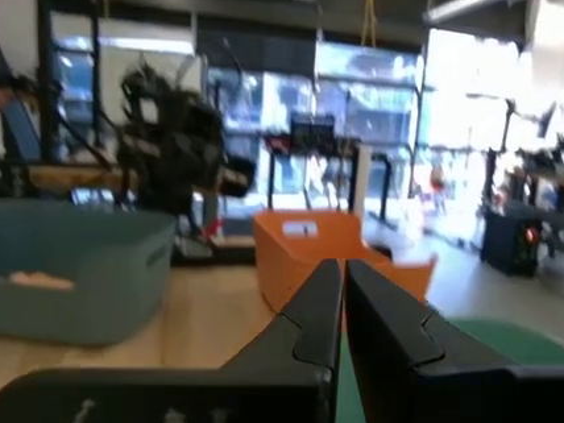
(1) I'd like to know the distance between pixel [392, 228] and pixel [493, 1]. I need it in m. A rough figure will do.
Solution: 2.8 m
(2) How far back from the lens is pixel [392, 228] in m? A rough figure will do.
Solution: 4.9 m
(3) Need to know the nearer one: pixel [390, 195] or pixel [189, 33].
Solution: Pixel [189, 33]
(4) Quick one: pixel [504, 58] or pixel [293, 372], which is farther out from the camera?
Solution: Pixel [504, 58]
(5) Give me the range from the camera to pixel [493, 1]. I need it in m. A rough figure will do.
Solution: 4.7 m
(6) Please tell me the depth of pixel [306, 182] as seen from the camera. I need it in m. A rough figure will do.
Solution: 5.2 m
